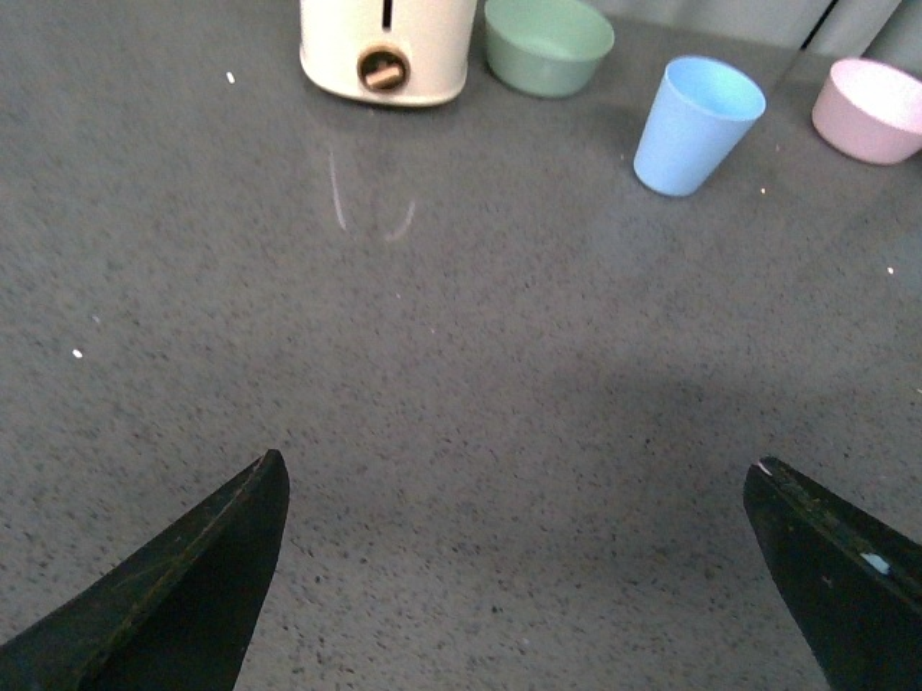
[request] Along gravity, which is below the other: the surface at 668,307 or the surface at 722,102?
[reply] surface at 668,307
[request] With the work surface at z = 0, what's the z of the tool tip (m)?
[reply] 0.183
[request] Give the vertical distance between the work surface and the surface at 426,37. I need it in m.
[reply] 0.071
